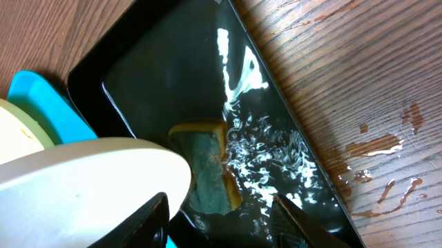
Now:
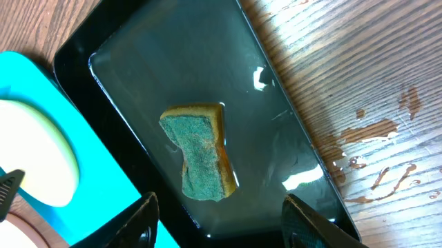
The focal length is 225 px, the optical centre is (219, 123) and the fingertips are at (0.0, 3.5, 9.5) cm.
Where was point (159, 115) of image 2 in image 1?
[167, 131]
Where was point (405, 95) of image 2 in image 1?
[407, 111]
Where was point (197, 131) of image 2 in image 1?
[204, 147]
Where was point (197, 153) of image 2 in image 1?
[204, 168]
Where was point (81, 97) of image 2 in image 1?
[91, 112]
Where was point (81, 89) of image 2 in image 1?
[93, 104]
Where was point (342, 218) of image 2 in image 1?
[347, 229]
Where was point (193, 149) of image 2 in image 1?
[200, 163]
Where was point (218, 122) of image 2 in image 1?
[224, 137]
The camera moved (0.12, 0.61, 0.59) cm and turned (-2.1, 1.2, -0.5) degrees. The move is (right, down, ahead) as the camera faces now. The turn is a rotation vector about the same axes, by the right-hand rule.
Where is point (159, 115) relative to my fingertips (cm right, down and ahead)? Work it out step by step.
Same point in image 1: (167, 131)
Lens distortion: small
With the camera's turn undone = (167, 131) rotated by (2.1, -1.2, 0.5) degrees = (162, 122)
Shift in y = 122 - 115 = 7 px, too small to triangulate
Depth by eye: about 23.5 cm
Right of the camera = (x - centre x) * depth / focal length = (159 - 219) * 23.5 / 225 = -6.3 cm
Down from the camera = (y - centre y) * depth / focal length = (115 - 123) * 23.5 / 225 = -0.8 cm
Offset = (right, down, depth) - fingertips = (-6.3, -0.8, 23.5) - (0.0, 3.5, 9.5) = (-6.3, -4.3, 14.0) cm
Between the fingers? no
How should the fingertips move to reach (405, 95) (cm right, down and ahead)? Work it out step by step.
Same point in image 1: (407, 111)
Lens distortion: small
With the camera's turn undone = (407, 111) rotated by (2.1, -1.2, 0.5) degrees = (400, 105)
Shift in y = 105 - 95 = 10 px
Pixels from centre = 105 - 123 = -18 px
Depth = (focal length * move down - pixels from centre * move ahead) / shift = (225 * 0.61 - (-18) * 0.59) / 10 = (137.25 - (-10.62)) / 10 = 147.87 / 10 = 14.8 cm
Right of the camera: about 12.4 cm
Down from the camera: about -1.9 cm
Offset = (right, down, depth) - fingertips = (12.4, -1.9, 14.8) - (0.0, 3.5, 9.5) = (12.4, -5.4, 5.3) cm
Between the fingers? no
